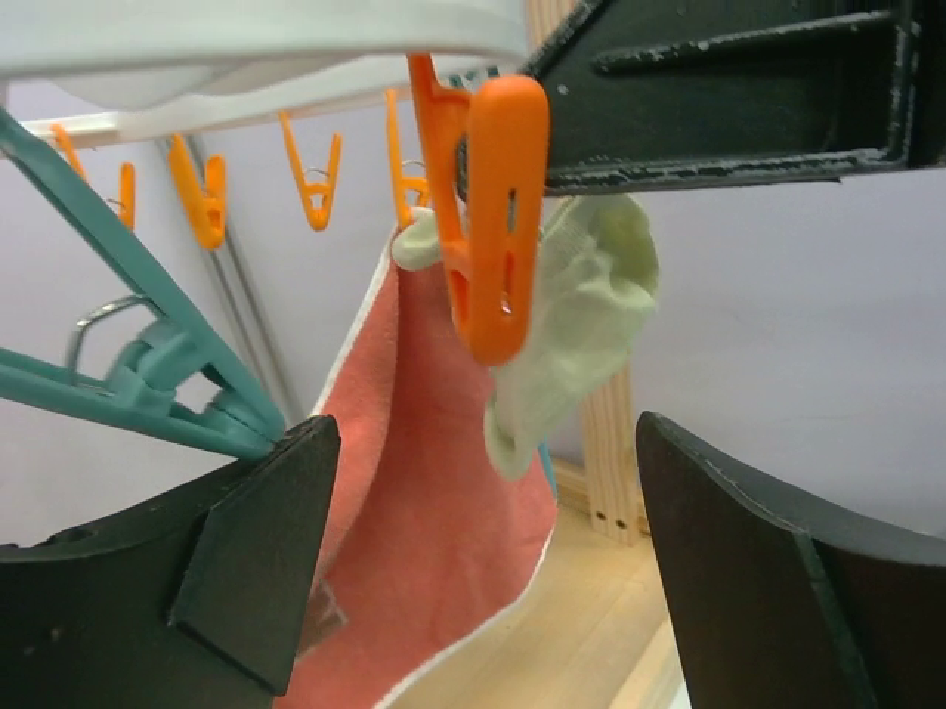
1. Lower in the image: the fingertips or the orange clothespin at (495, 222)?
the fingertips
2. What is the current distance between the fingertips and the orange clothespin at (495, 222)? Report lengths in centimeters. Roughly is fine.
approx. 6 centimeters
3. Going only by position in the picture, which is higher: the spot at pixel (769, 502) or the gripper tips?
the gripper tips
